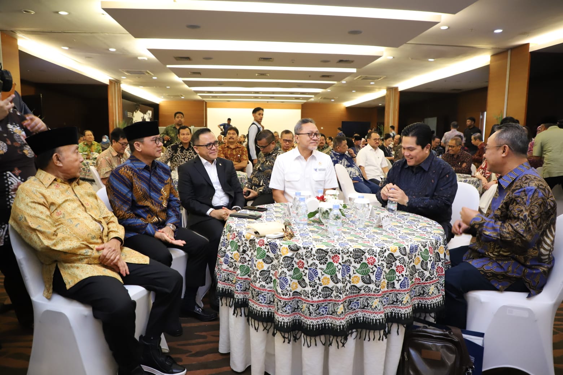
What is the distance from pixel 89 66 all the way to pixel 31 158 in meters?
11.2

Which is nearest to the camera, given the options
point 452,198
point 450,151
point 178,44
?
point 452,198

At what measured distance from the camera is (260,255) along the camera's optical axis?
1.85 metres

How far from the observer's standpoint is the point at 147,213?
8.94ft

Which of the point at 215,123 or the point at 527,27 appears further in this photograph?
the point at 215,123

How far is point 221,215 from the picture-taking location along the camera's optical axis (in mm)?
3215

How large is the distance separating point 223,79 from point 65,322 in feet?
40.3

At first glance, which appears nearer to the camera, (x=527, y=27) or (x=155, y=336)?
(x=155, y=336)

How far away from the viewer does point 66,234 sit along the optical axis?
193cm

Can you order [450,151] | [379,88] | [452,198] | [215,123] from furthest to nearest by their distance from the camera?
[215,123] → [379,88] → [450,151] → [452,198]

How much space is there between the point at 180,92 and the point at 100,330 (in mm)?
17383

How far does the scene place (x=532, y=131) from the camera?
30.0 ft

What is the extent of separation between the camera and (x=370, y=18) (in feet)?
21.0

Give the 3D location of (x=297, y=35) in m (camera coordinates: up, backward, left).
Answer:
(3.11, -7.55, -0.32)

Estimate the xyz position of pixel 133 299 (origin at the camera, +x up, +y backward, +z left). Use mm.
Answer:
(-595, -1963, 789)

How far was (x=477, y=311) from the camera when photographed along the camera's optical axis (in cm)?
201

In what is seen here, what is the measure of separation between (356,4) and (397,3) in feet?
2.12

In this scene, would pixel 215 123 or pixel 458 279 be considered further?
pixel 215 123

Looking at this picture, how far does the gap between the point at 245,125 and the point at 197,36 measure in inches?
562

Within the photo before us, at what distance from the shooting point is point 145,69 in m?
12.1

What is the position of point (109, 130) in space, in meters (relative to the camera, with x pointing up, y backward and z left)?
(2.37, -15.33, 7.16)

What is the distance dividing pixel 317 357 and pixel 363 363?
28 centimetres

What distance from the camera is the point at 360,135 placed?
67.8 ft
